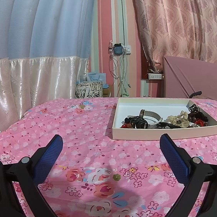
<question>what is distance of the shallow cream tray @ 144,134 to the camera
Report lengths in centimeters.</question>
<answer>26.8</answer>
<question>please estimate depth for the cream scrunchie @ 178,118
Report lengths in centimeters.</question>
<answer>31.4</answer>
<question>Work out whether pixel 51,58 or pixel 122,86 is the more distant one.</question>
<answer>pixel 122,86</answer>
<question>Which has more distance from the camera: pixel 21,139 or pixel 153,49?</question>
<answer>pixel 153,49</answer>
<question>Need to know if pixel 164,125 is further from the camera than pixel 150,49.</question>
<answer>No.</answer>
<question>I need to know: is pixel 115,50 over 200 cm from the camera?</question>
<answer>No.</answer>
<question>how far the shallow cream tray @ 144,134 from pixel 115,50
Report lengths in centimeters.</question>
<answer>106.0</answer>
